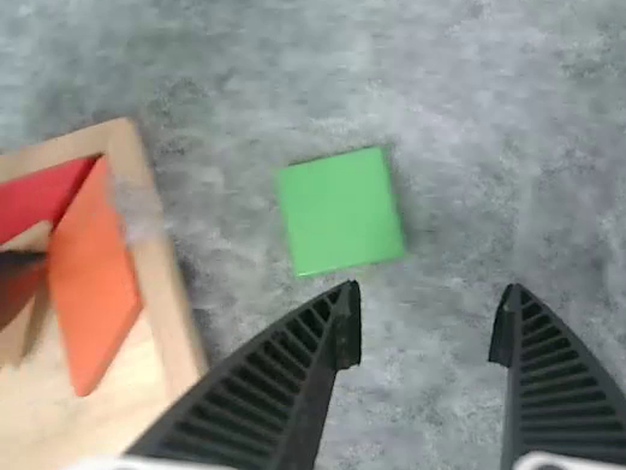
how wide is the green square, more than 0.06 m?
No
